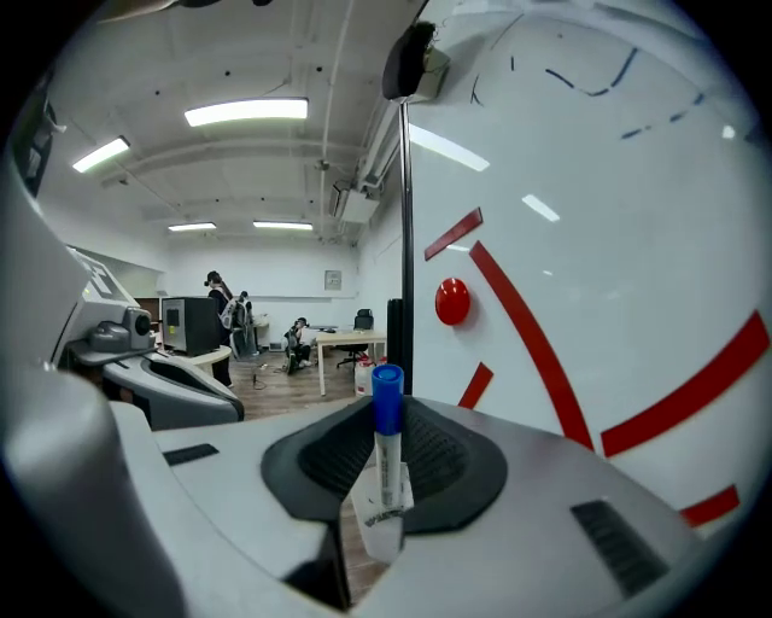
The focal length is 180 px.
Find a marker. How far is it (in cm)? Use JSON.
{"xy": [386, 465], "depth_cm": 10.9}
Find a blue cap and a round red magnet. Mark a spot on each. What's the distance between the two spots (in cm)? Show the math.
Blue cap: at (386, 401), depth ≈ 9.9 cm
Round red magnet: at (451, 303), depth ≈ 10.6 cm
Offset across the image ≈ 6.9 cm
Depth offset = 10.6 - 9.9 = 0.7 cm
Total distance = √(offset across the image² + depth offset²) = √(6.9² + 0.7²) = 6.9 cm
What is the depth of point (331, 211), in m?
3.212
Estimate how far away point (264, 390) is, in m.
2.290
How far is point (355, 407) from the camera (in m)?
0.094
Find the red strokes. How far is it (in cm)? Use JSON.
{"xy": [530, 339], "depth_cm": 6.7}
